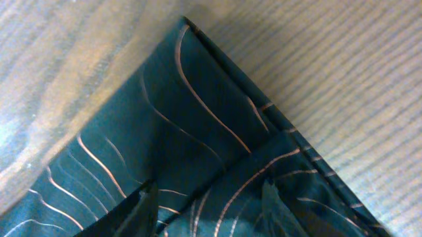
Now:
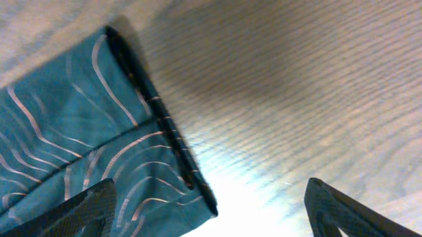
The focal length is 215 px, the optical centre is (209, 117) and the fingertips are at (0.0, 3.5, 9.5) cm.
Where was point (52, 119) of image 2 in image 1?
[134, 168]
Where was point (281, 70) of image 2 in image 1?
out of view
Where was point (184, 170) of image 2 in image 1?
[344, 207]
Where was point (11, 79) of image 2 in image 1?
[78, 127]
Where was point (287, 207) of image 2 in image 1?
out of view
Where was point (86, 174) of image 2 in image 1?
[192, 236]
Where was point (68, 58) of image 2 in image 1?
[142, 77]
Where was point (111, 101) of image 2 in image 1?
[211, 120]
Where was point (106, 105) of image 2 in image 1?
[203, 128]
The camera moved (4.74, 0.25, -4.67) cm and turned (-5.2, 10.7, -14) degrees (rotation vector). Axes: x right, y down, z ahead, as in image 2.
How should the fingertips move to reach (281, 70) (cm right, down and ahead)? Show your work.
Same point in image 1: out of view, so can't triangulate
Depth ≈ 14.6 cm
Right of the camera = (x − centre x) × depth / focal length = (281 − 209) × 14.6 / 215 = 4.9 cm
Down from the camera = (y − centre y) × depth / focal length = (70 − 117) × 14.6 / 215 = -3.2 cm
From the fingertips = (right, down, depth) − fingertips = (4.9, -3.2, 14.6) − (0.0, 3.5, 9.5) = (4.9, -6.7, 5.1) cm
Is that point where the fingertips would close? no
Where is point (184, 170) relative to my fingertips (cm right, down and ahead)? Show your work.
Same point in image 1: (344, 207)
Lens distortion: small
Corrected for the turn = (344, 207) rotated by (5.2, -10.7, 14) degrees = (270, 200)
Disparity in x = 270 − 184 = 86 px
Pixels from centre = 270 − 209 = 61 px
Depth = (focal length × move right − pixels from centre × move ahead) / disparity = (215 × 4.74 − 61 × (-4.67)) / 86 = (1019.1 − (-284.87)) / 86 = 1303.97 / 86 = 15.2 cm
Right of the camera = (x − centre x) × depth / focal length = (184 − 209) × 15.2 / 215 = -1.8 cm
Down from the camera = (y − centre y) × depth / focal length = (170 − 117) × 15.2 / 215 = 3.7 cm
From the fingertips = (right, down, depth) − fingertips = (-1.8, 3.7, 15.2) − (0.0, 3.5, 9.5) = (-1.8, 0.2, 5.7) cm
Is that point where the fingertips would close? no
